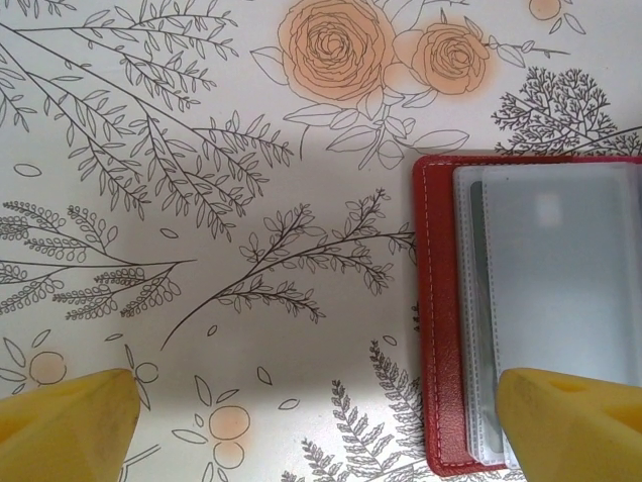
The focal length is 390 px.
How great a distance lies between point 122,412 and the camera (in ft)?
0.27

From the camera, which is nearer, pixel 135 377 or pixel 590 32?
pixel 135 377

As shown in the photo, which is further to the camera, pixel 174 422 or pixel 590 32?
pixel 590 32

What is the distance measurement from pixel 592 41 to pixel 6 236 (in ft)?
0.70

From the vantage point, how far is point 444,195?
0.13 m

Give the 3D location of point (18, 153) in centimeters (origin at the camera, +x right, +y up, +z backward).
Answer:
(-9.5, 2.7, -12.2)

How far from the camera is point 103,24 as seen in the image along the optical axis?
12.7 centimetres

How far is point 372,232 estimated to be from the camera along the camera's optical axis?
0.435 ft

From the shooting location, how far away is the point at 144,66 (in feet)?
0.42

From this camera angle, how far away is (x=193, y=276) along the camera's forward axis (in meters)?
0.13

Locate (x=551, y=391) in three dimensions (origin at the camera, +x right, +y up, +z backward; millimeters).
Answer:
(47, -31, -79)

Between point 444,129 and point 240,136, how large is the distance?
0.07 metres

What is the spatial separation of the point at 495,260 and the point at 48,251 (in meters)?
0.14

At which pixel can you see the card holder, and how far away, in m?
(435, 300), 0.129 m

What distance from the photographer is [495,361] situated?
12.5cm

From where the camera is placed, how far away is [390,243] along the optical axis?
0.436 feet

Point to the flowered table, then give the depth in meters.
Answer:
(200,300), 0.126 meters

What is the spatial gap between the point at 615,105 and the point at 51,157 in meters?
0.20
